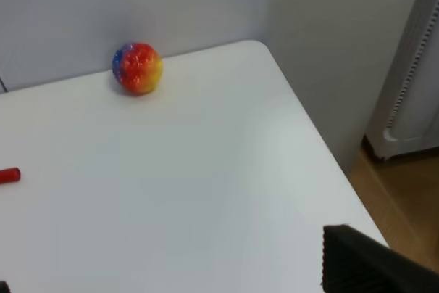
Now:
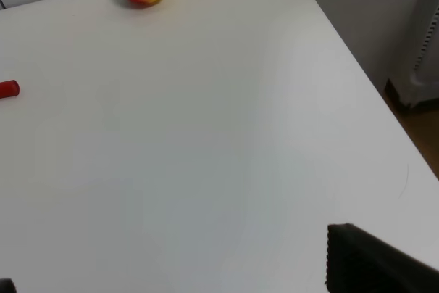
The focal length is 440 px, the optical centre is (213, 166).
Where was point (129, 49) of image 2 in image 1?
[123, 137]
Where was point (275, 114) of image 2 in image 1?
[256, 208]
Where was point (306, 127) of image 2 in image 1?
[284, 223]
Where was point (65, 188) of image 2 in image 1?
[63, 282]
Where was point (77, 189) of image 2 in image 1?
[74, 283]
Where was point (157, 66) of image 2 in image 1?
[149, 155]
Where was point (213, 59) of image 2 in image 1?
[200, 149]
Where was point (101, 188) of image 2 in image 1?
[96, 282]
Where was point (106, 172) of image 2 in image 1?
[101, 266]
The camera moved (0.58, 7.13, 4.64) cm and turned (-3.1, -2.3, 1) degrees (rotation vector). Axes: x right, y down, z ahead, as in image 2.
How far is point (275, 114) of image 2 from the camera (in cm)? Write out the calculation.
Match in image 1: (256, 208)
Lens distortion: small
Corrected for the turn = (256, 208) rotated by (3.1, 2.3, -1) degrees = (274, 183)
Parallax in y = 183 - 114 = 69 px
Pixels from centre = 183 - 166 = 17 px
Depth = (focal length * move down - pixels from centre * move ahead) / parallax = (440 * 7.13 - 17 * 4.64) / 69 = (3137.2 - 78.88) / 69 = 3058.32 / 69 = 44.3 cm
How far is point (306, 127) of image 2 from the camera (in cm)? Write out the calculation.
Match in image 1: (284, 223)
Lens distortion: small
Corrected for the turn = (284, 223) rotated by (3.1, 2.3, -1) degrees = (303, 198)
Parallax in y = 198 - 127 = 71 px
Pixels from centre = 198 - 166 = 32 px
Depth = (focal length * move down - pixels from centre * move ahead) / parallax = (440 * 7.13 - 32 * 4.64) / 71 = (3137.2 - 148.48) / 71 = 2988.72 / 71 = 42.1 cm
